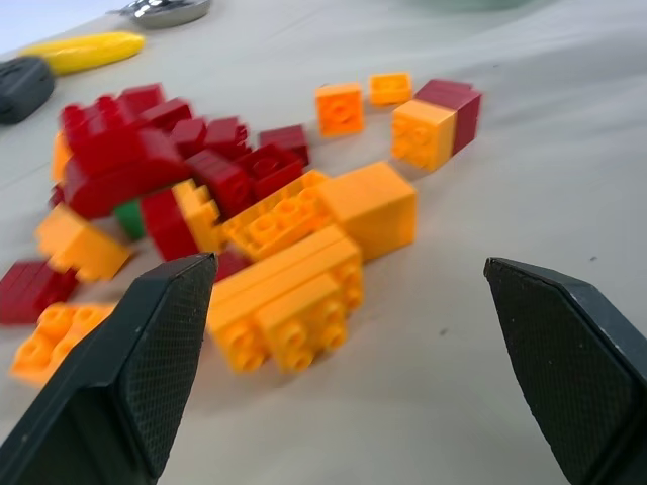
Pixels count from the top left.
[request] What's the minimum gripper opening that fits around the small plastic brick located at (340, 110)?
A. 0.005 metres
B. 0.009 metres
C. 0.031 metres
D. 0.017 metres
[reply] C. 0.031 metres
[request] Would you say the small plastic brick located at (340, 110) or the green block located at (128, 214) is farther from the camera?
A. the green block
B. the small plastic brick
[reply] B. the small plastic brick
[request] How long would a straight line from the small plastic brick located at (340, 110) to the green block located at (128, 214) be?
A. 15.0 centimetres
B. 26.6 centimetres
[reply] A. 15.0 centimetres
